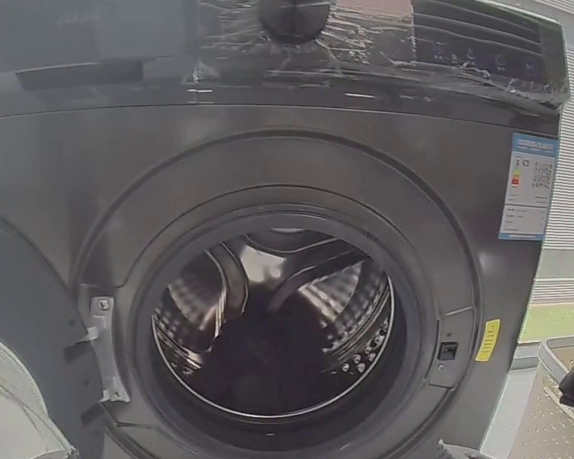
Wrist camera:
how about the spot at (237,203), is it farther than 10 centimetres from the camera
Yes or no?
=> Yes
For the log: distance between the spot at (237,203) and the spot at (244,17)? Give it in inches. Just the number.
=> 6.4
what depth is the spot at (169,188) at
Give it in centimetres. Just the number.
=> 33.6
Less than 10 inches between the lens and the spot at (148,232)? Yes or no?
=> No
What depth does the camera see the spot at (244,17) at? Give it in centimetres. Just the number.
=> 30.0
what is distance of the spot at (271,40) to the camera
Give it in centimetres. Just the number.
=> 30.3
